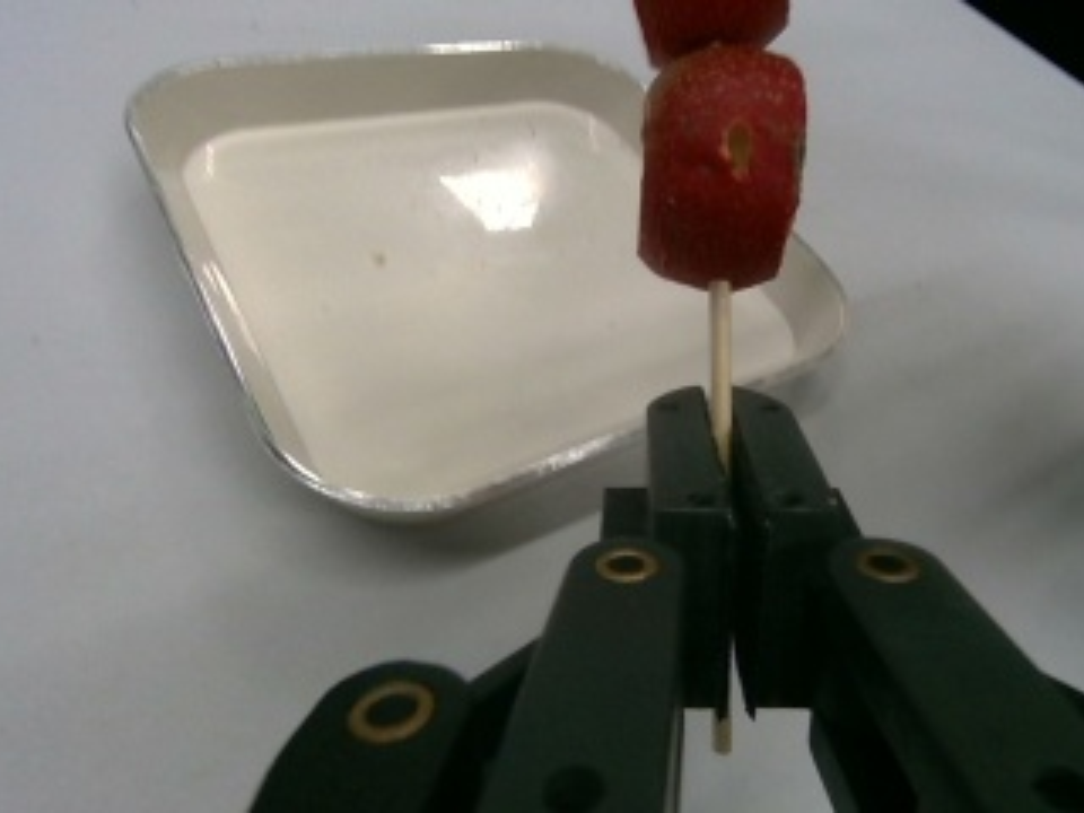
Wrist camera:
Please estimate how far the tray at pixel (394, 191) lies from the red fruit chunk at pixel (723, 127). Measure in millimetres. A rough figure will do. Answer in JSON.
=> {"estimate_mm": 157}
How long is the red fruit chunk at pixel (723, 127) in actual size? Measure in millimetres. A rough figure will do. Answer in JSON.
=> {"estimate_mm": 23}
The red fruit chunk at pixel (723, 127) — how wide is it in reality? Measure in millimetres. A rough figure will do. Answer in JSON.
=> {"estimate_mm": 16}
What's the camera depth reading for the tray? Measure in millimetres. A rough figure will do. Answer in JSON.
=> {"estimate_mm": 206}
